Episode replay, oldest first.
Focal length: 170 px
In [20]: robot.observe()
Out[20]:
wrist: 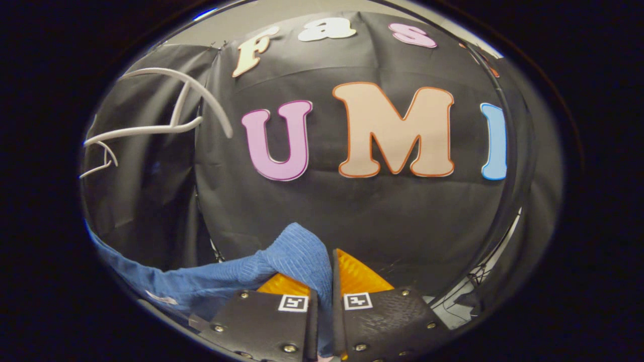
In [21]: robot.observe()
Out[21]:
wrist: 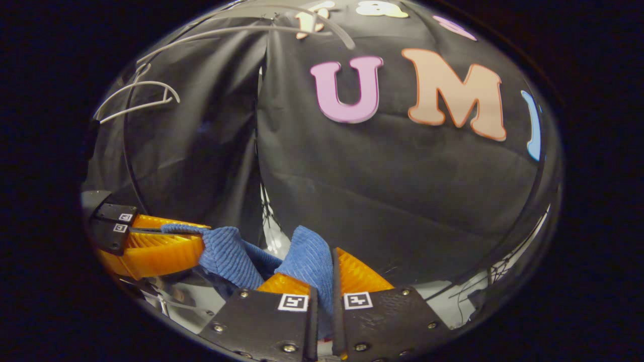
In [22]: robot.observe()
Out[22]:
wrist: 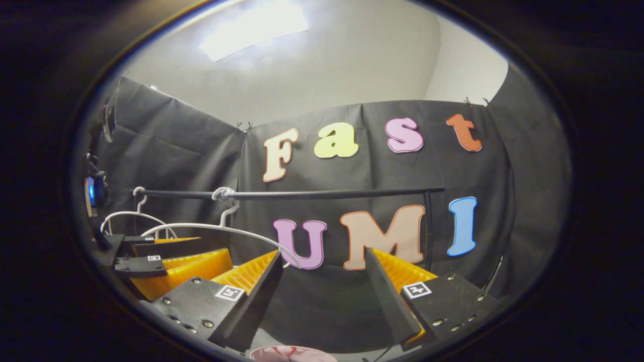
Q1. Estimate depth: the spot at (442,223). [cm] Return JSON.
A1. {"result_cm": 53.2}

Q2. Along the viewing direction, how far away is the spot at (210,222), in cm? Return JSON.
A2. {"result_cm": 68.3}

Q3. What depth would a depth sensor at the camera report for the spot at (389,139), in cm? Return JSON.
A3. {"result_cm": 75.9}

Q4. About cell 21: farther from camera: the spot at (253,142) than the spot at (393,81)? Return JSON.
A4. {"result": true}

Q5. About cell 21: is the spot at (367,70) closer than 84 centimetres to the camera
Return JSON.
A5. {"result": true}

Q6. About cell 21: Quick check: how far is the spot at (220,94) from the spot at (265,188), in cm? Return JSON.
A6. {"result_cm": 56.7}

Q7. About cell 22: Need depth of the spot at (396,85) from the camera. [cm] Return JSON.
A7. {"result_cm": 99.2}

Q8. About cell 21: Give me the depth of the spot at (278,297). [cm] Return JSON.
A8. {"result_cm": 6.6}

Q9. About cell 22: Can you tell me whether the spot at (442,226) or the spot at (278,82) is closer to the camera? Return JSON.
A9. {"result": "spot at (442,226)"}

